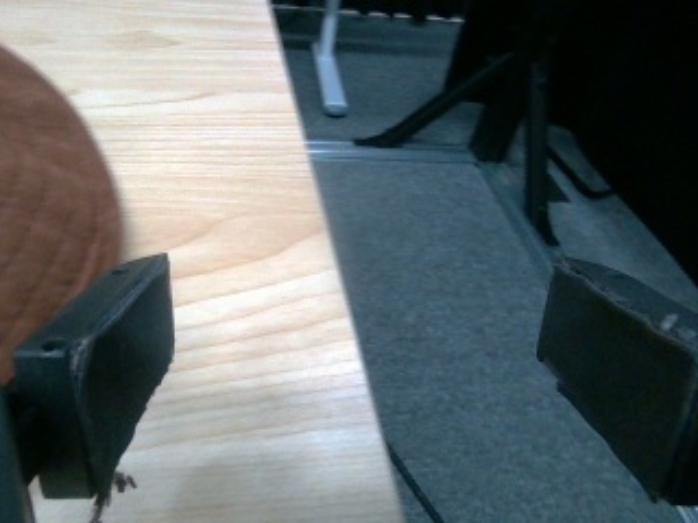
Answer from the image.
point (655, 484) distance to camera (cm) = 7
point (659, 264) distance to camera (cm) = 117
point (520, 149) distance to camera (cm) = 142
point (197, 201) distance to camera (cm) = 18
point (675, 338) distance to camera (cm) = 7
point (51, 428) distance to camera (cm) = 6
